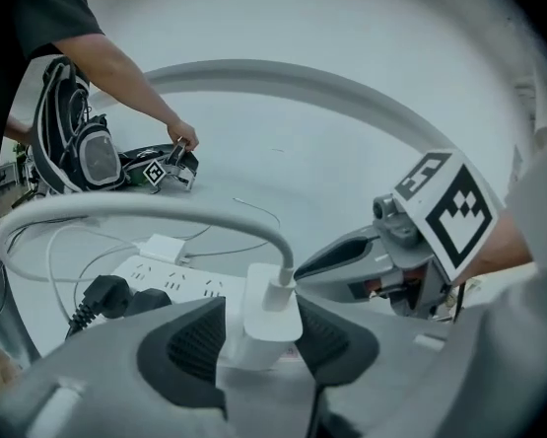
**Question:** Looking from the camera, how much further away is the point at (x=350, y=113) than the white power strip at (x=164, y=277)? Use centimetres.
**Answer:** Approx. 69.0cm

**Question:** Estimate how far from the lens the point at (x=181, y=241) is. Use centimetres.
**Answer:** Approx. 19.2cm

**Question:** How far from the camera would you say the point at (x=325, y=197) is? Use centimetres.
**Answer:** Approx. 102.7cm

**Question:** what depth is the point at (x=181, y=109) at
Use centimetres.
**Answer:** Approx. 90.3cm

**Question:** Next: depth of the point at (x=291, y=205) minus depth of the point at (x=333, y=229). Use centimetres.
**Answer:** Approx. 13.6cm

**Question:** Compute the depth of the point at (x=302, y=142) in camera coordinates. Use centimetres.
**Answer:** Approx. 92.5cm

